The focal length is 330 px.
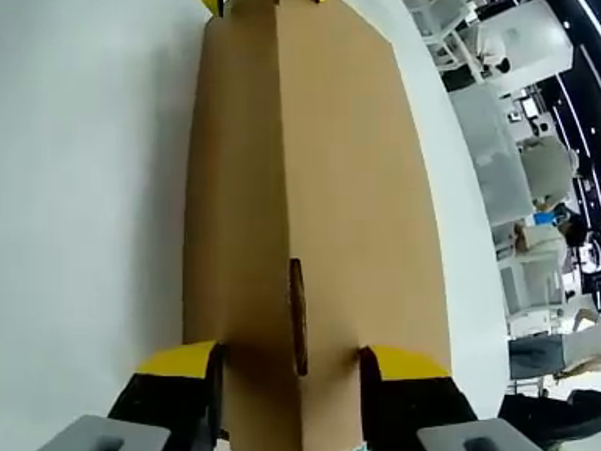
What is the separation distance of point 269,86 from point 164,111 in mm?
97

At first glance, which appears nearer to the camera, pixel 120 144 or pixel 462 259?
pixel 120 144

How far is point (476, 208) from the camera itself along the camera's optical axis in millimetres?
810

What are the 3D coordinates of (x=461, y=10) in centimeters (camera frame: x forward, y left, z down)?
(175.8, -118.2, -148.5)

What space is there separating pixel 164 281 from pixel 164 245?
21 millimetres

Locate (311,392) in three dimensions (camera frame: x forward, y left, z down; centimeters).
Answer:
(10.9, -0.5, 6.1)

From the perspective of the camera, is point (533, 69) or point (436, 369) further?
point (533, 69)

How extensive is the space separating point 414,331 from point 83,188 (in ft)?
0.654

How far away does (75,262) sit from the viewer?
14.0cm

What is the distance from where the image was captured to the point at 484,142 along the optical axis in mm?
921

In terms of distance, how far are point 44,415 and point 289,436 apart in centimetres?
12.2

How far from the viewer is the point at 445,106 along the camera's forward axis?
846 millimetres

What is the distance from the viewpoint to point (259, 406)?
0.116 meters

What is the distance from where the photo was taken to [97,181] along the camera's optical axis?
15.7 centimetres

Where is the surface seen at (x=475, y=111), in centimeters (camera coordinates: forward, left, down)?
(93.2, -58.6, -36.3)

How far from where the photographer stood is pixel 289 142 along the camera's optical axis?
0.425 ft

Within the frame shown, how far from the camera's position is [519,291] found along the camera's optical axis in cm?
190.2

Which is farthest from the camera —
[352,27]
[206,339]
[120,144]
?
[352,27]

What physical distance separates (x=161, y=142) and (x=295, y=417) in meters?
0.174

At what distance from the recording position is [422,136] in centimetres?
57.7

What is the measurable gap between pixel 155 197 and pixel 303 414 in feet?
0.476

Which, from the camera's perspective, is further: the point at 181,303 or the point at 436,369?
the point at 181,303

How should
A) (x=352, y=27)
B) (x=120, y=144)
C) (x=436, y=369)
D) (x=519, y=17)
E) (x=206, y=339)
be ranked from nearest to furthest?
(x=436, y=369) → (x=206, y=339) → (x=120, y=144) → (x=352, y=27) → (x=519, y=17)
